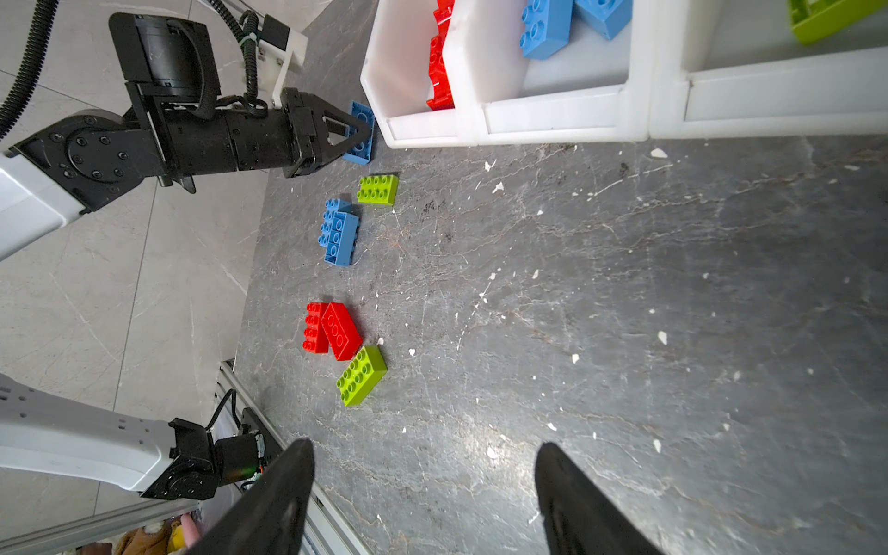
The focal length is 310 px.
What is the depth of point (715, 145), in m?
0.174
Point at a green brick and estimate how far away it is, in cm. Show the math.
Location: (365, 371)
Edges: (341, 399), (379, 353)
Apparent size = √((379 - 341)² + (399 - 353)²) = 60 px
Physical size ≈ 6.7 cm
Depth = focal length × physical size / apparent size = 310 × 6.7 / 60 = 34.6 cm
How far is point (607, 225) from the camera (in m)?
0.206
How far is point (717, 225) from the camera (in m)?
0.169
